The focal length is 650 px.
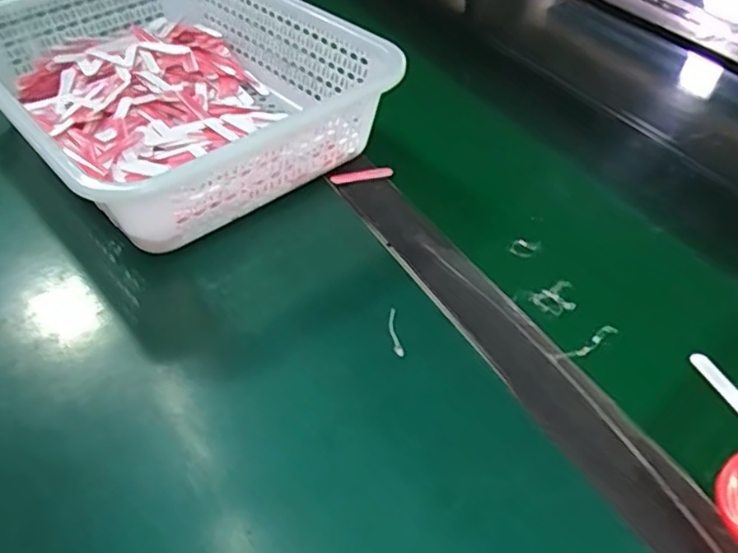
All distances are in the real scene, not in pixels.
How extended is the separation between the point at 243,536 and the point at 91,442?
0.337ft

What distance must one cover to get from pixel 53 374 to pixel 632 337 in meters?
0.34

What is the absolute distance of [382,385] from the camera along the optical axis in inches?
14.69

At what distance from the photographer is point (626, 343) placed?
40.1 cm

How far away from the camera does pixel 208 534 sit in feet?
1.01

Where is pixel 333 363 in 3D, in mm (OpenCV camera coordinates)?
(-21, 51, 384)

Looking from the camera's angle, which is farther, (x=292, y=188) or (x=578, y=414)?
(x=292, y=188)

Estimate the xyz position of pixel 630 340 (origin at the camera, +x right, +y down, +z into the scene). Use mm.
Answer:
(156, 38, 402)

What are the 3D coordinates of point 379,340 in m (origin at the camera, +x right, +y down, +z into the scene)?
(0.006, 0.038, 0.395)

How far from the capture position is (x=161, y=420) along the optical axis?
1.163ft

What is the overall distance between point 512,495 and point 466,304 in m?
0.12

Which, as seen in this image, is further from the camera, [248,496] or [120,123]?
[120,123]

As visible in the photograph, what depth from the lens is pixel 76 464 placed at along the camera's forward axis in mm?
334

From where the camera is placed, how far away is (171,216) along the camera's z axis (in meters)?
0.41

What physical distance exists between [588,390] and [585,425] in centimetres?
2.3

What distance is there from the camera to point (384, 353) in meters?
0.39

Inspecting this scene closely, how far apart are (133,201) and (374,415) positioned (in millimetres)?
183

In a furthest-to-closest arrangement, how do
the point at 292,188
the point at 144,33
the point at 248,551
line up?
the point at 144,33
the point at 292,188
the point at 248,551

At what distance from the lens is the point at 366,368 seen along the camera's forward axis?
381mm

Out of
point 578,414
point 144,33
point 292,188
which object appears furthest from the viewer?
point 144,33

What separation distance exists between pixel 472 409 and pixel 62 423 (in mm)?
226

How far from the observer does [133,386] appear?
37.2 centimetres

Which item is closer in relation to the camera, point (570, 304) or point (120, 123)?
point (570, 304)
